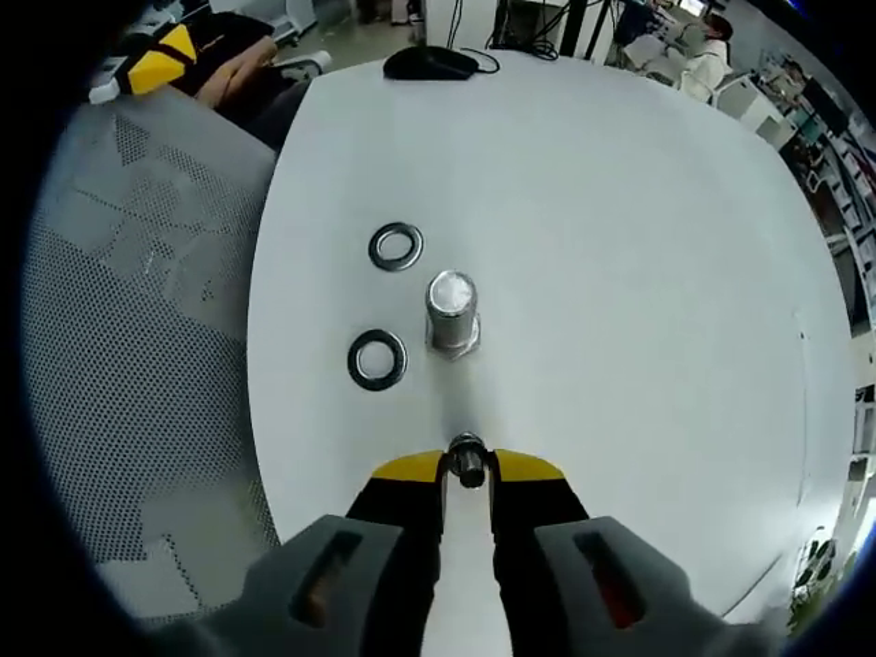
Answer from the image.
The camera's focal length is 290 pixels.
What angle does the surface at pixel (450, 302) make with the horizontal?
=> about 4°
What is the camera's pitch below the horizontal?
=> about 75°
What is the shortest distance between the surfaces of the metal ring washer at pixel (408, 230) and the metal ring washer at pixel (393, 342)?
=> about 0.04 m
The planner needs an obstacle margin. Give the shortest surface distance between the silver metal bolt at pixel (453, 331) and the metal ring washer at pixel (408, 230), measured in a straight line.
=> about 0.05 m
